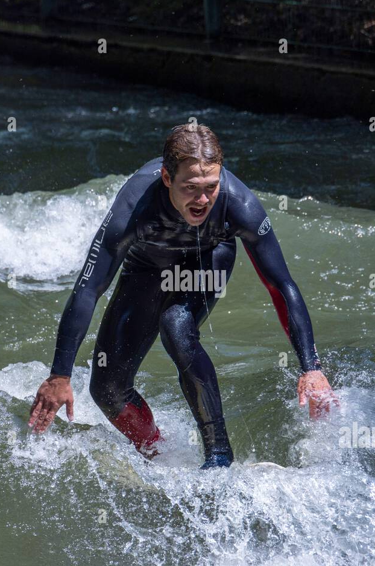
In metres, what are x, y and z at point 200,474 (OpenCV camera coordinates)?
(0.06, 0.86, 9.55)

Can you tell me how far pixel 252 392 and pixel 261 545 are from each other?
2.92 meters

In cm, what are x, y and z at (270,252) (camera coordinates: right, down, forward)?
(37, -13, 947)

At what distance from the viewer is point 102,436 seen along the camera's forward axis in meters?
10.7

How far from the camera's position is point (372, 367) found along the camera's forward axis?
11.7 m

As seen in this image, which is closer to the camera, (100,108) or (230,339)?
(230,339)

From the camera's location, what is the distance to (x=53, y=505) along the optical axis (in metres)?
9.64

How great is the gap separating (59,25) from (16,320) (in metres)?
15.0

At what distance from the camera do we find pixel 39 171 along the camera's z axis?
1982 cm

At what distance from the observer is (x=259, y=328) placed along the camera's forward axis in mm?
13824

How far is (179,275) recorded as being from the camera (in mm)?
9798

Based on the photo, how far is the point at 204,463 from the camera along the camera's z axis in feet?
32.0

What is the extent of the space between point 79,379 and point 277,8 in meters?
12.2

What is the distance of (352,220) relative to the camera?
16.4 meters

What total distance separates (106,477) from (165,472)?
1.26ft

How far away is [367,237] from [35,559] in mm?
7383

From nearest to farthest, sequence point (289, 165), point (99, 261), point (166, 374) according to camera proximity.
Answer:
point (99, 261) < point (166, 374) < point (289, 165)

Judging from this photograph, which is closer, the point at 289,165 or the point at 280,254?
the point at 280,254

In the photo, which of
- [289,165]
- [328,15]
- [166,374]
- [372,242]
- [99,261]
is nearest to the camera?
[99,261]

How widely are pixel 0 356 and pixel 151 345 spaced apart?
10.1 feet

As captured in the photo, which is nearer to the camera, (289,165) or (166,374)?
(166,374)

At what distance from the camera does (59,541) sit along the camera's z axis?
30.0 ft

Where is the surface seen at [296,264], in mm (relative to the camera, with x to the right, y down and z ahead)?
(799, -137, 15587)
